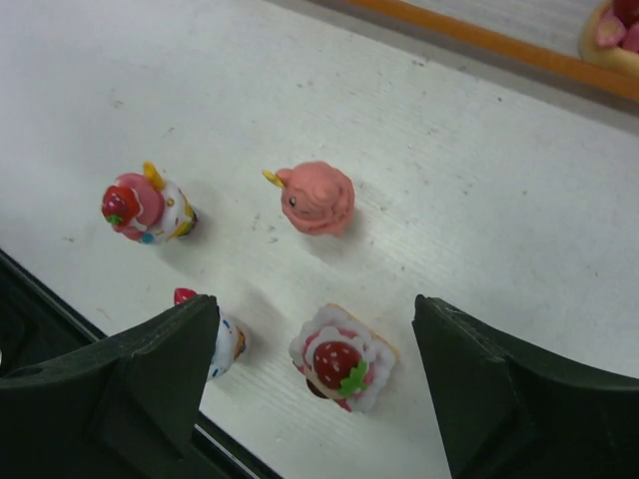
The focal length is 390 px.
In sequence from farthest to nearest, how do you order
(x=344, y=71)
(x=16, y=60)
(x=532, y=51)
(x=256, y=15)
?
(x=16, y=60), (x=256, y=15), (x=344, y=71), (x=532, y=51)

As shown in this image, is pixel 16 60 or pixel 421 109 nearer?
pixel 421 109

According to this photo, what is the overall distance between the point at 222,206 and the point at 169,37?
0.143m

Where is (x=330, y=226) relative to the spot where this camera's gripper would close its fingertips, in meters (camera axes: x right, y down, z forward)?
(0.010, -0.025, 0.052)

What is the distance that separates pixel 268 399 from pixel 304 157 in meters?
0.153

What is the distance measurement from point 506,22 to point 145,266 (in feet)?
0.935

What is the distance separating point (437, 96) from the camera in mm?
248

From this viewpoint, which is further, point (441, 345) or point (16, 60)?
point (16, 60)

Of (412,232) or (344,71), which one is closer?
(412,232)

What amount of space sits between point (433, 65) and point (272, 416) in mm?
241

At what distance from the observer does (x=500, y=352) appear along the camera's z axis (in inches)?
3.40

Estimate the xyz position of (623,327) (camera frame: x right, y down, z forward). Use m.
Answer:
(0.163, 0.048, 0.207)

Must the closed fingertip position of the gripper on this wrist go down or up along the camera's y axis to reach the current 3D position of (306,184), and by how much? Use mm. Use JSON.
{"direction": "up", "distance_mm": 43}

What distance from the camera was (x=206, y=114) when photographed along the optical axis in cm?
27.6

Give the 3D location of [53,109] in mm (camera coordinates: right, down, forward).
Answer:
(-205, -100, 301)

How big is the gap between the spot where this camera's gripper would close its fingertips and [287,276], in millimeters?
97

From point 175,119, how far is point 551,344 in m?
0.279

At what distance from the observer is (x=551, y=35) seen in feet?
0.794

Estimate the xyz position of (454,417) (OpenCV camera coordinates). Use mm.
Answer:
(38, 50, 108)

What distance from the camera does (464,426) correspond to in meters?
0.100

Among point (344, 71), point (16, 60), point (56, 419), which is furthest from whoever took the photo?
point (16, 60)

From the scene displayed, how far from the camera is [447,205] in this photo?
23.5 cm

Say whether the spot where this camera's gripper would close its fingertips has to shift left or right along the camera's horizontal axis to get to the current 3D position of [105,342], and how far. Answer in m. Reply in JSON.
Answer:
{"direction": "left", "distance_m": 0.048}

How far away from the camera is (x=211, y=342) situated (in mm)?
145

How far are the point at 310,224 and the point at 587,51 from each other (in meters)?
0.191

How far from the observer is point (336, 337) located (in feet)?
0.606

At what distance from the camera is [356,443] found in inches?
8.69
